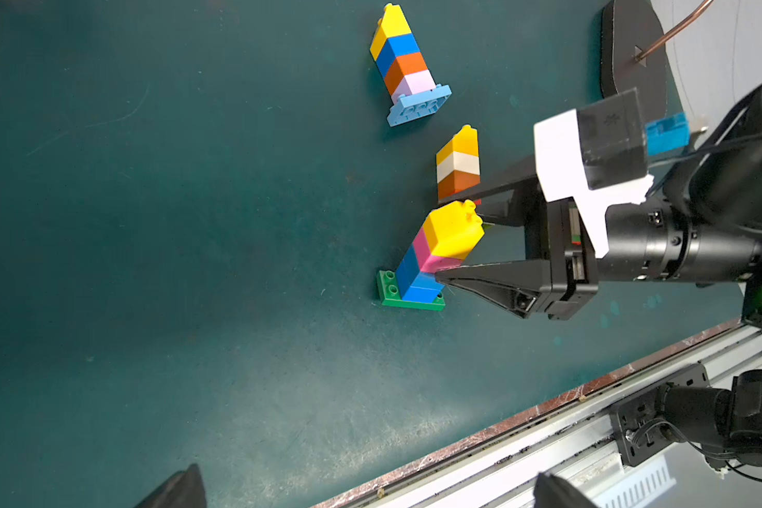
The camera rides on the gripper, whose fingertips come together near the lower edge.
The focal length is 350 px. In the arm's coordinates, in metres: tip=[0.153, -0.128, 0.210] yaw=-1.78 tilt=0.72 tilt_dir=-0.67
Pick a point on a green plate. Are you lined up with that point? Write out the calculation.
Green plate: at (387, 290)
Where the gripper would land if it went straight down: (279, 408)
Offset right in the picture: about 0.090 m
Offset up in the picture: about 0.093 m
Picture right, in the arm's axes = (cos(yaw), sin(yaw)) = (cos(-1.78), sin(-1.78)) = (-0.208, -0.978)
Picture up, in the arm's axes = (-sin(yaw), cos(yaw)) = (0.978, -0.208)
Move = offset right * picture right + offset up * picture up = 0.090 * (-0.208, -0.978) + 0.093 * (0.978, -0.208) = (0.072, -0.107) m
Goal = tip + move = (0.153, -0.128) + (0.072, -0.107) = (0.225, -0.235) m
Length of the move = sqrt(0.072^2 + (-0.107)^2) = 0.129 m
Lined up (within 0.02 m)? 0.129 >= 0.02, so no
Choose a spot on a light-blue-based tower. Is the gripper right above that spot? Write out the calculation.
Light-blue-based tower: at (406, 63)
Where the gripper would land if it went straight down: (279, 408)
Offset right in the picture: about 0.104 m
Offset up in the picture: about 0.296 m
Picture right, in the arm's axes = (cos(yaw), sin(yaw)) = (cos(-1.78), sin(-1.78)) = (-0.208, -0.978)
Picture up, in the arm's axes = (-sin(yaw), cos(yaw)) = (0.978, -0.208)
Move = offset right * picture right + offset up * picture up = 0.104 * (-0.208, -0.978) + 0.296 * (0.978, -0.208) = (0.268, -0.163) m
Goal = tip + move = (0.153, -0.128) + (0.268, -0.163) = (0.421, -0.291) m
Length of the move = sqrt(0.268^2 + (-0.163)^2) = 0.314 m
Lined up (within 0.02 m)? 0.314 >= 0.02, so no
